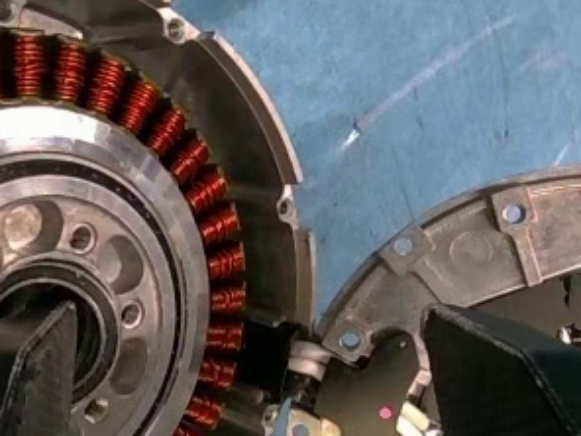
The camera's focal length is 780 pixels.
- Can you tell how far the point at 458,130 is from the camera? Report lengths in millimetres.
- Maybe 215 mm.
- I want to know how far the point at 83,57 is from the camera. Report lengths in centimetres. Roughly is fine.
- Somewhere near 10 cm.
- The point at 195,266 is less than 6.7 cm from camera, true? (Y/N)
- N
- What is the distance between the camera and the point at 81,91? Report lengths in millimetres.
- Close to 100 mm.
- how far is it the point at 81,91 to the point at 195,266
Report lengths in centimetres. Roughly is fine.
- I get 3 cm.
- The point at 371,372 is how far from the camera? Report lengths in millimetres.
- The point at 371,372 sits about 122 mm away.
